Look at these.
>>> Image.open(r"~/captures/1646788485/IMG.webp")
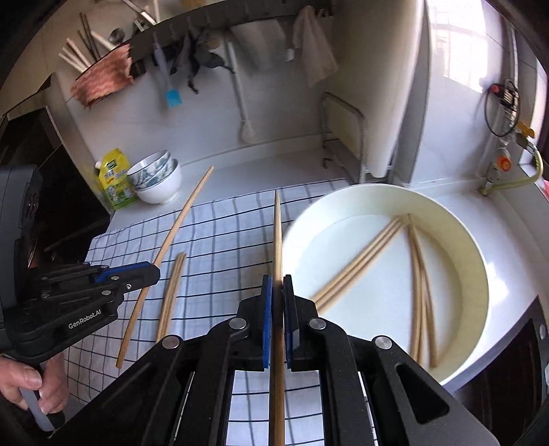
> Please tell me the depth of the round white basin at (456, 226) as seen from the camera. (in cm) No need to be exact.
About 23 centimetres.
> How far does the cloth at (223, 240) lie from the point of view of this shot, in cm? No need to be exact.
About 38 centimetres.
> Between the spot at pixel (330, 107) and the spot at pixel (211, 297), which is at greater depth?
The spot at pixel (330, 107).
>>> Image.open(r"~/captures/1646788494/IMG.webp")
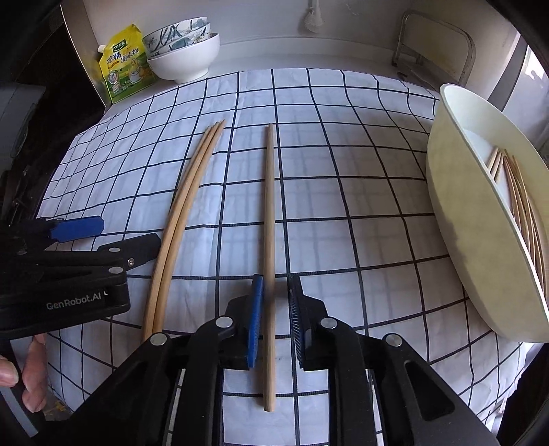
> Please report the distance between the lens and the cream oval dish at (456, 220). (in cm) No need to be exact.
About 10 centimetres.
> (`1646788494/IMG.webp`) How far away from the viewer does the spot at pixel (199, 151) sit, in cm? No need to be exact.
About 18 centimetres.
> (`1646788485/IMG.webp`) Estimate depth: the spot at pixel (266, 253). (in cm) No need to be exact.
About 34 centimetres.
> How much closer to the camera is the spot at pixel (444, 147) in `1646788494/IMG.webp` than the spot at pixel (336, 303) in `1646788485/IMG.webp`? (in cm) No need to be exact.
14 centimetres.
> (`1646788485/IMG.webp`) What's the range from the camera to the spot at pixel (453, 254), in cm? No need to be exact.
About 24 centimetres.
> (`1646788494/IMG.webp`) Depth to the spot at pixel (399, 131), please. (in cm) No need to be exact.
About 19 centimetres.
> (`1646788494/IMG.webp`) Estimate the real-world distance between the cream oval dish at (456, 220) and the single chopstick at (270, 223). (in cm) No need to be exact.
About 13 centimetres.
